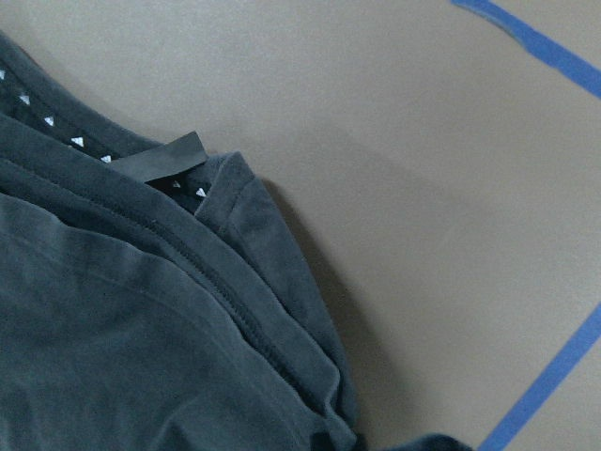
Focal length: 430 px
<question>need distance point (466,169) to point (514,421)
[a] 6.0 centimetres
[b] 26.9 centimetres
[c] 12.7 centimetres</question>
<answer>c</answer>
<question>What's the camera's distance to point (327,130)?
[a] 21.6 centimetres
[b] 37.4 centimetres
[c] 12.5 centimetres
[d] 64.6 centimetres</question>
<answer>a</answer>
<question>Compute the depth of point (514,421) in camera coordinates.
[a] 39.0 centimetres
[b] 11.8 centimetres
[c] 21.5 centimetres
[d] 71.1 centimetres</question>
<answer>c</answer>
<question>What's the distance to point (23,177) from the camera position?
[a] 22.1 centimetres
[b] 201.4 centimetres
[c] 46.2 centimetres
[d] 96.5 centimetres</question>
<answer>a</answer>
